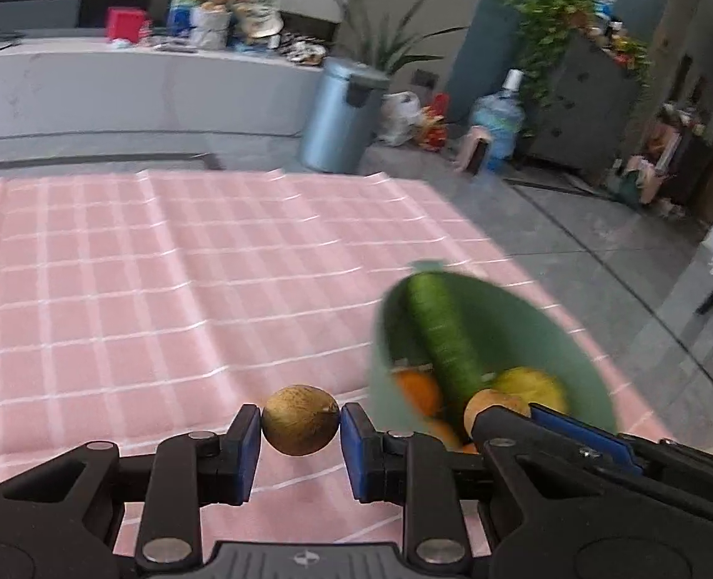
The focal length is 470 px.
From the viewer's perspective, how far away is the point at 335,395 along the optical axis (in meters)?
0.335

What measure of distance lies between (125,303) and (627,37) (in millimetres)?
3723

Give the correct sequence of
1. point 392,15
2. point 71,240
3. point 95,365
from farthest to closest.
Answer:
point 392,15 > point 71,240 > point 95,365

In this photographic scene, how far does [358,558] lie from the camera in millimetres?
56

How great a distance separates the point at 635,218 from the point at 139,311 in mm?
3671

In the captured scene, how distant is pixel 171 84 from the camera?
1434 millimetres

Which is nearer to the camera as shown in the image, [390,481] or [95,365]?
[390,481]

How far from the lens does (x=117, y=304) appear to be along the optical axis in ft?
1.076

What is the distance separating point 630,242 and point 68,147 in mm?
2928

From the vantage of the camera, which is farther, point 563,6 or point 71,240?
point 563,6

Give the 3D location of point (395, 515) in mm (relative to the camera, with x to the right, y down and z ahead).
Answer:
(28, 143, 272)

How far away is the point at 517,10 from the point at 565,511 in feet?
9.401

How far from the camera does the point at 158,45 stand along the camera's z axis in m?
1.389

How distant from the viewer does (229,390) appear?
0.988 feet

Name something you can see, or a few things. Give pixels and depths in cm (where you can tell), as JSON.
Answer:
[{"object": "small round brown fruit", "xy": [302, 420], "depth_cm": 14.2}, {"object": "bowl", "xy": [553, 337], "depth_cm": 36.5}, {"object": "pink checked tablecloth", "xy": [54, 293], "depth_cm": 30.9}, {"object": "water bottle", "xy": [497, 122]}, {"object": "metal bin", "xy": [344, 115], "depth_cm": 153.4}]

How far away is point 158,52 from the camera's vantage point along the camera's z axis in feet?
4.383

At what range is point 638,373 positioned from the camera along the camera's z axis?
1.354 meters

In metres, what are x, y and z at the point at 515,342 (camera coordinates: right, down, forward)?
(0.137, 0.044, 0.382)
